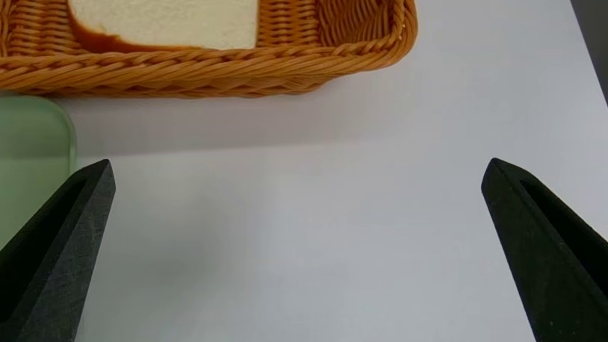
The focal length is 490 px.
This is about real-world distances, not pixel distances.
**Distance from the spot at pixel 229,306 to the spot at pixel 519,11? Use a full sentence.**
As the crow flies, the spot at pixel 519,11 to the spot at pixel 229,306 is 34.4 cm.

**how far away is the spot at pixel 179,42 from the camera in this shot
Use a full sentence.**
The estimated depth of the spot at pixel 179,42 from the camera is 31.6 cm.

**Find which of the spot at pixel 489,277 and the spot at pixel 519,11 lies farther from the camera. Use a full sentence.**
Of the pair the spot at pixel 489,277 and the spot at pixel 519,11, the one farther out is the spot at pixel 519,11.

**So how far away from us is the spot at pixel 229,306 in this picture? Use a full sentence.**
From the look of it, the spot at pixel 229,306 is 29.7 cm from the camera.

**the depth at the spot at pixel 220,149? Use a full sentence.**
The z-distance from the camera to the spot at pixel 220,149 is 33.6 cm.

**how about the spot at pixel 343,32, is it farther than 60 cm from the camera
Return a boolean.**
False

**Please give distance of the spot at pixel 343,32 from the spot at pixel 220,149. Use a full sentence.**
The spot at pixel 220,149 lies at a distance from the spot at pixel 343,32 of about 11.6 cm.

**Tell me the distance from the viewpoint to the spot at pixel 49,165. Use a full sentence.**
The spot at pixel 49,165 has a depth from the camera of 30.6 cm.

